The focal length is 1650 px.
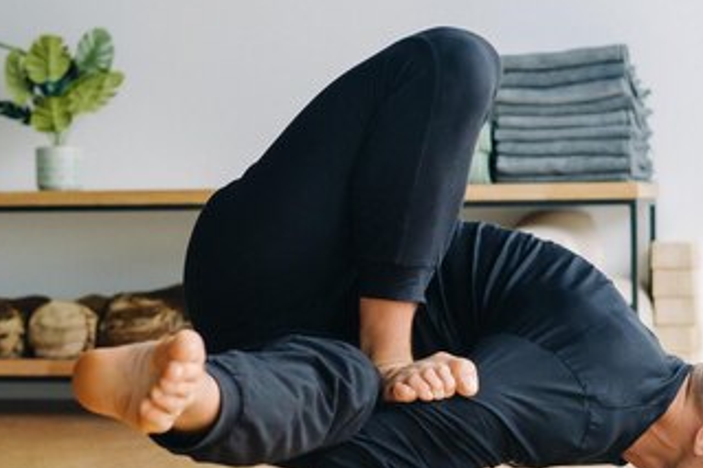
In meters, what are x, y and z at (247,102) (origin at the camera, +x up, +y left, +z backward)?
(0.39, 0.31, -5.00)

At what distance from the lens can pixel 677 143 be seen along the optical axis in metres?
4.72

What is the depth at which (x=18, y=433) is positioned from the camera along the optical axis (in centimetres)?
434

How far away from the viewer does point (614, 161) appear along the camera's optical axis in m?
4.28

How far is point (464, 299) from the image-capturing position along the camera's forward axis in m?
1.94

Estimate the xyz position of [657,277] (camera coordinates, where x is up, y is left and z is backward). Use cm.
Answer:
(-12, -84, -450)

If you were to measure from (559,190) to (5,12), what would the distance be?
1970mm

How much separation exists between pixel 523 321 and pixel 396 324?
144 millimetres

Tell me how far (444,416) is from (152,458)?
7.25 ft

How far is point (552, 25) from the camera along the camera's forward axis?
4.78 m

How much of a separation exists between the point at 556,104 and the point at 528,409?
8.79 ft

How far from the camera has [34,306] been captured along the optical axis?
4712 millimetres

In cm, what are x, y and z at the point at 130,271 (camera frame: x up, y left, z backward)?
(-11, 67, -512)

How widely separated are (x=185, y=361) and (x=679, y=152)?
3502 mm

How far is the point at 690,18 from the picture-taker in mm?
4715

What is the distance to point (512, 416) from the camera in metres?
1.73

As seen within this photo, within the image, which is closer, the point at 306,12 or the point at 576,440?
the point at 576,440

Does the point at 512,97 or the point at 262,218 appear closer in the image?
the point at 262,218

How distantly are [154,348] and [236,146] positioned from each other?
11.8 ft

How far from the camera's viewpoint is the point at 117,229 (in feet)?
16.9

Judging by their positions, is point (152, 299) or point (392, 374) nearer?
point (392, 374)

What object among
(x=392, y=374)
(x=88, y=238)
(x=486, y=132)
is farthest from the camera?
(x=88, y=238)

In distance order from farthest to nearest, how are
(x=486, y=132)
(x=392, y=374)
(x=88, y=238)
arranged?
(x=88, y=238) > (x=486, y=132) > (x=392, y=374)
